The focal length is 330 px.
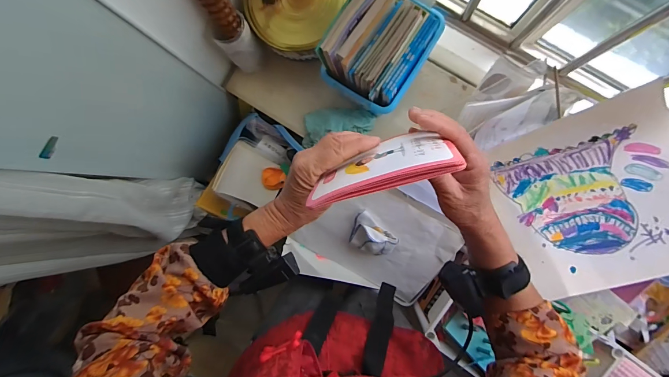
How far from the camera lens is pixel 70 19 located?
0.47 m

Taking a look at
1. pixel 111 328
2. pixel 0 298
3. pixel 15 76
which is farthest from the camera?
pixel 0 298

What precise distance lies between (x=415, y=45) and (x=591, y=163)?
403mm

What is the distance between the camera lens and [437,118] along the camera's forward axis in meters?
0.34

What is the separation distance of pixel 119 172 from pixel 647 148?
104.4 centimetres

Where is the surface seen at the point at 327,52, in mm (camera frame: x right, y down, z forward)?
(-13, -266, 637)

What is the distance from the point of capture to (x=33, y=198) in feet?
1.73

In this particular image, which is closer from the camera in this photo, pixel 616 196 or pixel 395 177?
pixel 395 177

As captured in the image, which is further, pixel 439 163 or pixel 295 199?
pixel 295 199

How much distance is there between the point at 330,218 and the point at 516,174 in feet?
1.28

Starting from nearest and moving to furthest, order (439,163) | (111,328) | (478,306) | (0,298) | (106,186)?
(439,163), (111,328), (478,306), (106,186), (0,298)

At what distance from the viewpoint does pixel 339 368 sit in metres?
0.45

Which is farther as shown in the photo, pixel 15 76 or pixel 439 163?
pixel 15 76

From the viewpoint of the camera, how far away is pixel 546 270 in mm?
571

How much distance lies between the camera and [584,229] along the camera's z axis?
575mm

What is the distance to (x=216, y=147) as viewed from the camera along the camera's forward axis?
3.247ft

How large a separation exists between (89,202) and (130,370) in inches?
17.42

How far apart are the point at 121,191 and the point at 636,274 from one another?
0.96 meters

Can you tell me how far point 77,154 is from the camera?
0.60m

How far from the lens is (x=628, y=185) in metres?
0.58

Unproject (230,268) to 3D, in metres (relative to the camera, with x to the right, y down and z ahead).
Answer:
(-0.118, 0.091, 0.371)

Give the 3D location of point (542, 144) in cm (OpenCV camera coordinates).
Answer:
(40.8, -8.6, 64.0)

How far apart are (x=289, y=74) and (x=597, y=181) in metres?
0.72
